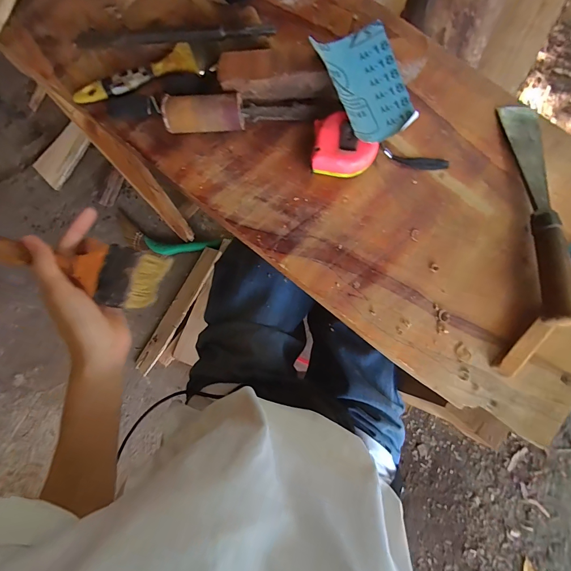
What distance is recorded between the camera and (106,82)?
0.370m

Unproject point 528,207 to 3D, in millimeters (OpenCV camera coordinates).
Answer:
(260, -84, 359)

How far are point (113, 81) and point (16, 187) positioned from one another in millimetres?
1267

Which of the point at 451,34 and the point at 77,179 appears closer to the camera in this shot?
the point at 451,34

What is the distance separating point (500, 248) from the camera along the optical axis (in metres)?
0.360

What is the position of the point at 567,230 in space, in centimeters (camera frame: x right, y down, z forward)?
(30.5, -6.0, 36.4)

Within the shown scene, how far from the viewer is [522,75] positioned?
3.346 feet

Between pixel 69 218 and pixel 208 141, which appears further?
pixel 69 218

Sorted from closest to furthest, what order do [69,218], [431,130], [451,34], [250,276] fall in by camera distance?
[431,130], [250,276], [451,34], [69,218]

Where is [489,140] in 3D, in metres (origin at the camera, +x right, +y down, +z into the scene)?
(0.231, -0.165, 0.382)

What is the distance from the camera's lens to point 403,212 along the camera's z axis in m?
0.367

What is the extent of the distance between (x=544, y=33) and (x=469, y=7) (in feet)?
0.783

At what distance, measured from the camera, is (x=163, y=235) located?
4.079 ft

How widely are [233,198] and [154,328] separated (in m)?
0.958

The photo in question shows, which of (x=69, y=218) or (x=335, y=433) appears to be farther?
(x=69, y=218)

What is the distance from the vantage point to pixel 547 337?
1.090ft

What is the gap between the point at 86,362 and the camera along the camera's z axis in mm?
296

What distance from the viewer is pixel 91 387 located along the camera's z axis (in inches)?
12.13

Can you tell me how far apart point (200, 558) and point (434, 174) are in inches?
15.69

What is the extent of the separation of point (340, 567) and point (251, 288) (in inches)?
14.89

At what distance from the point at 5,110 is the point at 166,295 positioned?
105.6 centimetres

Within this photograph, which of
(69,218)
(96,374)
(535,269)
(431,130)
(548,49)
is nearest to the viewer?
(96,374)

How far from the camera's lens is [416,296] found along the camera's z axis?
0.351 m
